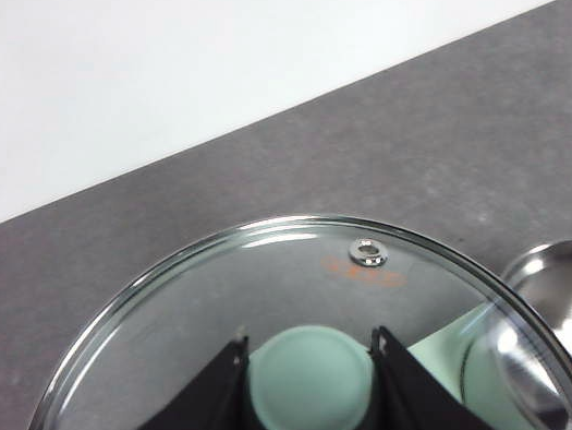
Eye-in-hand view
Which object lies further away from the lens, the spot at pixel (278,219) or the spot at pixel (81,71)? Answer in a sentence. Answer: It would be the spot at pixel (81,71).
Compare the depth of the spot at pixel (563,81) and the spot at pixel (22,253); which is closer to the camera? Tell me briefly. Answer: Going with the spot at pixel (22,253).
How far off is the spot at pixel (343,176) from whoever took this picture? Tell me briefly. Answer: 57.6 centimeters or so.
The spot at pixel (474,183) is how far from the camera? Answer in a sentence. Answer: It's about 54.9 centimeters away.
